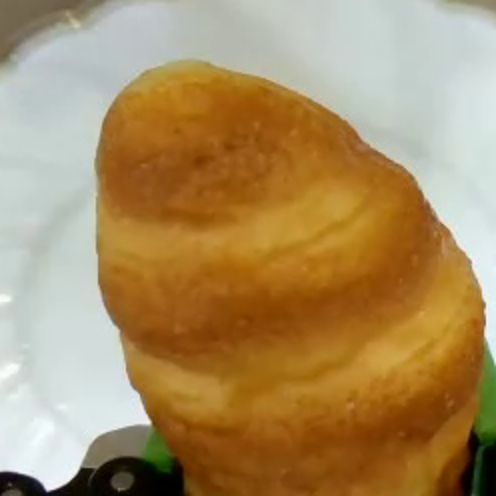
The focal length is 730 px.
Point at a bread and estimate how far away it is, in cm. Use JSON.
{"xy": [295, 303], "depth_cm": 8.7}
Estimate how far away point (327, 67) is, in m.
0.155
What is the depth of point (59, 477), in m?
0.220
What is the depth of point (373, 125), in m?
0.165
